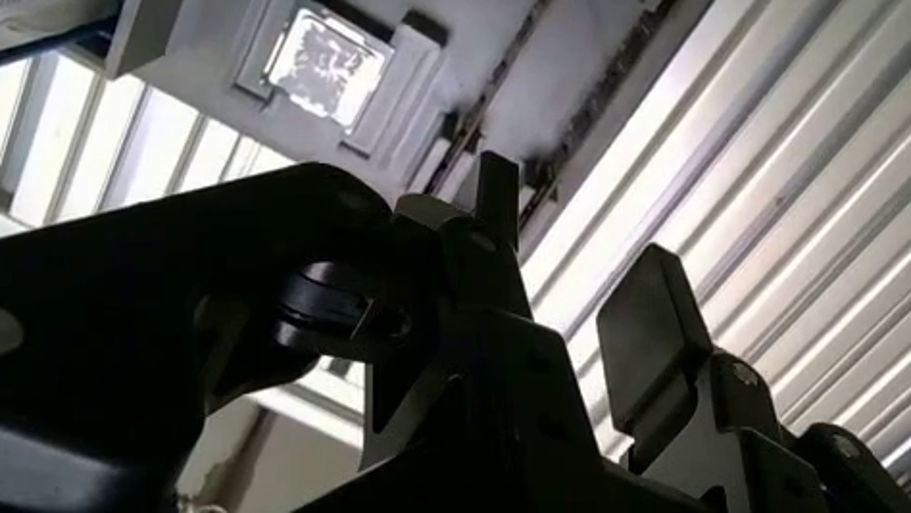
Can you estimate how wide the square silver processor actually is? Answer in cm.
3.7 centimetres
